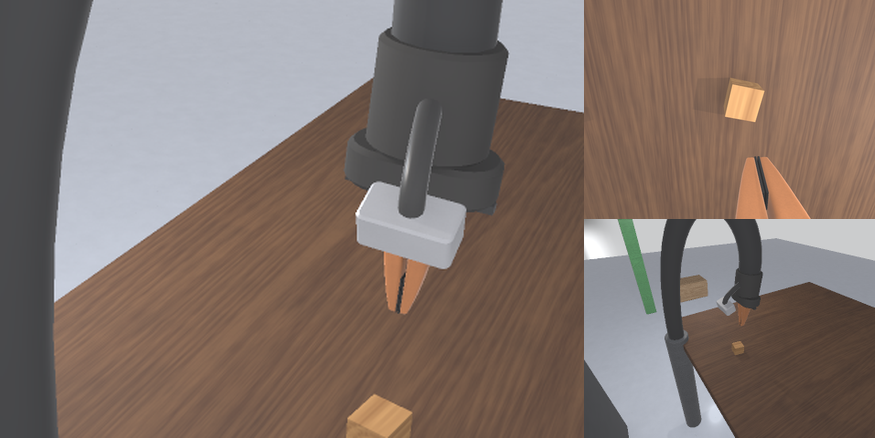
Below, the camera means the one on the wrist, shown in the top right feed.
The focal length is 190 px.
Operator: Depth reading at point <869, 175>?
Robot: 0.274m
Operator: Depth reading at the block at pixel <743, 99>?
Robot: 0.186m
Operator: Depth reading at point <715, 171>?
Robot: 0.253m
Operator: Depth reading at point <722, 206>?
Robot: 0.276m
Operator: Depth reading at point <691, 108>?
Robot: 0.219m
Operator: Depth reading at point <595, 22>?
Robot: 0.181m
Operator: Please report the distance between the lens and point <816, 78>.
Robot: 0.216m
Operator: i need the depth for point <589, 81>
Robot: 0.200m
